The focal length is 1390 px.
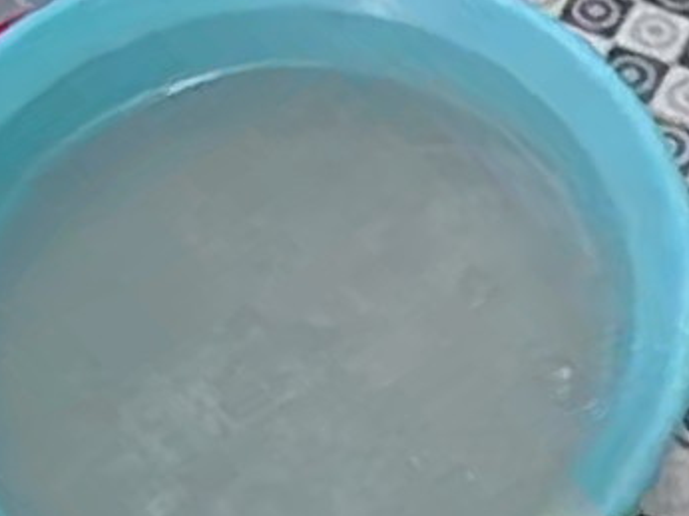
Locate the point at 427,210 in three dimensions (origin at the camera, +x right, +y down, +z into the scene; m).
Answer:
(0.039, -0.023, 0.665)

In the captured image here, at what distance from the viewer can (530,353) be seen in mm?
603

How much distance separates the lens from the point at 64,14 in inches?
26.00

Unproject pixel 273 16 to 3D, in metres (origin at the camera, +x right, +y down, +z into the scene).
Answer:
(-0.035, -0.119, 0.683)

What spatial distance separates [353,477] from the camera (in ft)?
1.933

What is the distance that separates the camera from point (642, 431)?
21.51 inches

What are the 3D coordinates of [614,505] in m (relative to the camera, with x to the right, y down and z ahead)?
(0.099, 0.090, 0.522)

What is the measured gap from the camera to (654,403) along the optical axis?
55.6 cm

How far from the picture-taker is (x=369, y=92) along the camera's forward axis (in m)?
0.680

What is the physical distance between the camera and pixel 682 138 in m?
0.773

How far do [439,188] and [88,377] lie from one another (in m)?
0.186

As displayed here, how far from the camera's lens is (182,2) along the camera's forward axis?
0.677 meters

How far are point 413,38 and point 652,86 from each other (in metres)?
0.183

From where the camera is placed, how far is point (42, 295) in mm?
637
